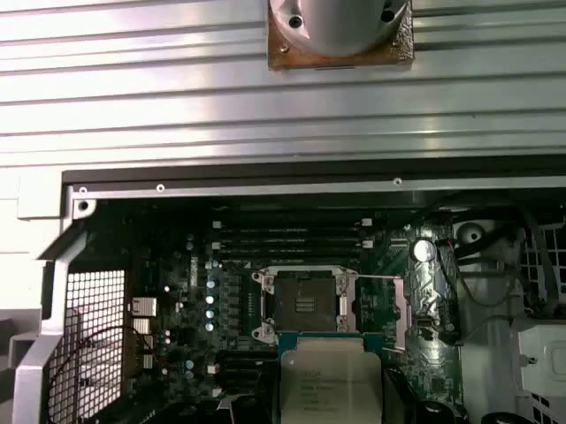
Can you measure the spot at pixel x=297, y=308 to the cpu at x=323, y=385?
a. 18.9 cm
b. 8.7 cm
a
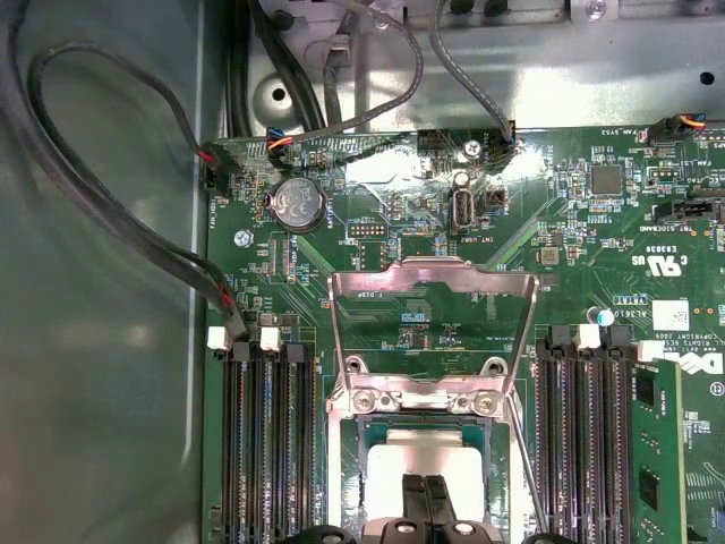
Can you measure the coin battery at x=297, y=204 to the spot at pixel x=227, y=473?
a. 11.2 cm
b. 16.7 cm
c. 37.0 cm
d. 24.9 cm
a
